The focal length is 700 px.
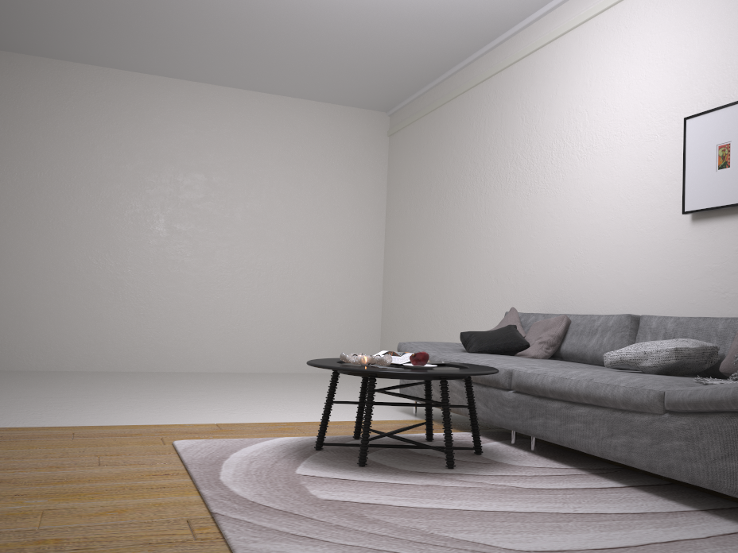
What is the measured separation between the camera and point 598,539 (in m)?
2.16

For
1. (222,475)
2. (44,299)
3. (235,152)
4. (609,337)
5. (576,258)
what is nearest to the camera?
(222,475)

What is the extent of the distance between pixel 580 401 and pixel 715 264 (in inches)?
55.0

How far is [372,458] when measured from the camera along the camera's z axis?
3.29 metres

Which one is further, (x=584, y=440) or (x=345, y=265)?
(x=345, y=265)

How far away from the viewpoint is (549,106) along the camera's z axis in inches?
218

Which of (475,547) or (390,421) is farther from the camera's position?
(390,421)

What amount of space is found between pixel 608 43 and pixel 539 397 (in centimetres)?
278

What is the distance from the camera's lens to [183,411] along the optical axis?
15.6 ft

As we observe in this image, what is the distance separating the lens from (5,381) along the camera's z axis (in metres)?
6.13

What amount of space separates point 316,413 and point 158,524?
2703 millimetres

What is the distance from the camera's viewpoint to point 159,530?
214 centimetres

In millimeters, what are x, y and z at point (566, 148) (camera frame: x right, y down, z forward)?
(1492, -970, 5278)

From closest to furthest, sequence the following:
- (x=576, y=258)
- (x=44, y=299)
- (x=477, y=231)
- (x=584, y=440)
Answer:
(x=584, y=440)
(x=576, y=258)
(x=477, y=231)
(x=44, y=299)

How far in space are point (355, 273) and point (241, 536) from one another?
21.2 ft

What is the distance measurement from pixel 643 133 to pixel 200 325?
512cm

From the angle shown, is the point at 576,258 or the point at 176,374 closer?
the point at 576,258

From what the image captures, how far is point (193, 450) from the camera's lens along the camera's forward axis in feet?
10.9

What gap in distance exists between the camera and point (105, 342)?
746 cm

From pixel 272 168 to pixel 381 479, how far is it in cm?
581

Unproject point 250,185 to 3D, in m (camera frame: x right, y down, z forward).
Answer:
(-1.34, -1.04, 8.07)

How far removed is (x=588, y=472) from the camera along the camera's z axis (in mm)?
3141

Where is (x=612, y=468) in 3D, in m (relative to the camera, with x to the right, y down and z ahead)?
(1.14, 0.89, 3.25)
